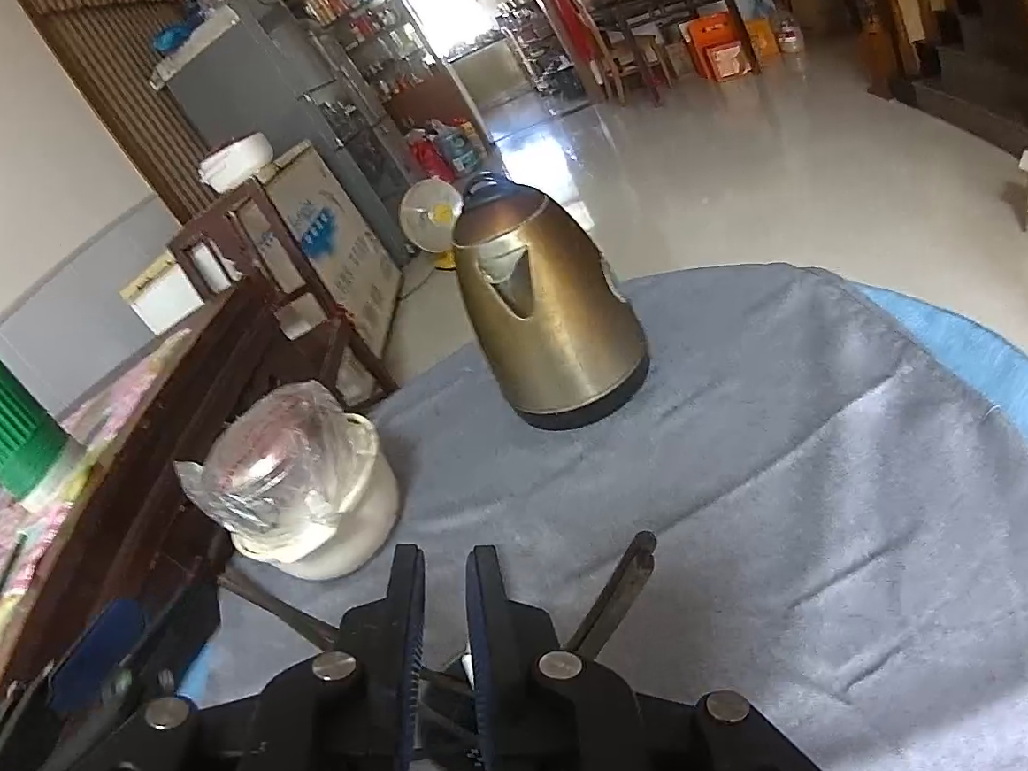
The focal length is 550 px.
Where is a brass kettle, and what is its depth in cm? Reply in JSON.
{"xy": [559, 334], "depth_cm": 46.7}
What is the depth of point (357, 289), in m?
2.218
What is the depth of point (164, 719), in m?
0.069
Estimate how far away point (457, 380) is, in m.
0.695
